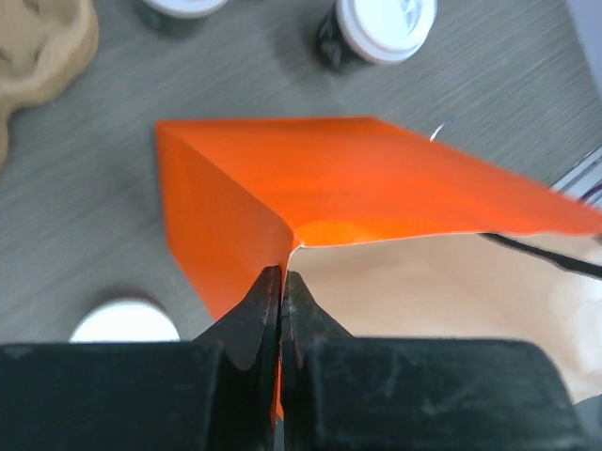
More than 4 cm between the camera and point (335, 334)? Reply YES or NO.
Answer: YES.
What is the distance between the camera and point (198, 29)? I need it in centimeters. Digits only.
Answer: 38.7
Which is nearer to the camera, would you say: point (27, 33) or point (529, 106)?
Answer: point (27, 33)
